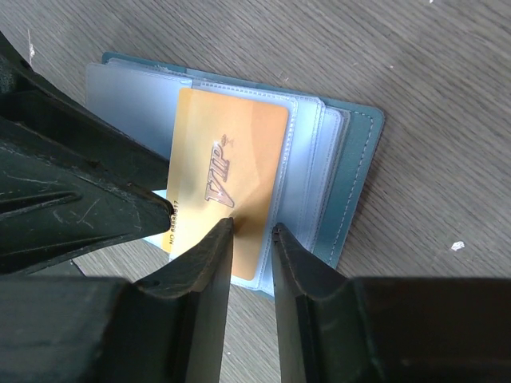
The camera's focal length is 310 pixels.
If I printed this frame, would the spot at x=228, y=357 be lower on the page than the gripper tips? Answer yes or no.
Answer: yes
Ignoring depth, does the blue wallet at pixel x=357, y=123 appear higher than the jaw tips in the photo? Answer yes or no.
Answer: yes
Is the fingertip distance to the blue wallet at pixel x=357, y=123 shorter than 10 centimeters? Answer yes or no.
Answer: yes
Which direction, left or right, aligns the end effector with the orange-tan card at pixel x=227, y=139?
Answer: left
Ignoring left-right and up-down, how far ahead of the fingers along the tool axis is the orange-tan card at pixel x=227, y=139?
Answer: 2.8 centimeters
